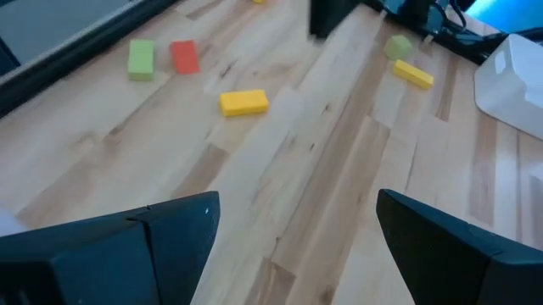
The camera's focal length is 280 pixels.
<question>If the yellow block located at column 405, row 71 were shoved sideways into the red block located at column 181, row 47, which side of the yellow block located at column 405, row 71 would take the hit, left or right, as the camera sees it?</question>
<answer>Left</answer>
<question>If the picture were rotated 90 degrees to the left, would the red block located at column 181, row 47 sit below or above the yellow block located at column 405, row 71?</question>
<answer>Below</answer>
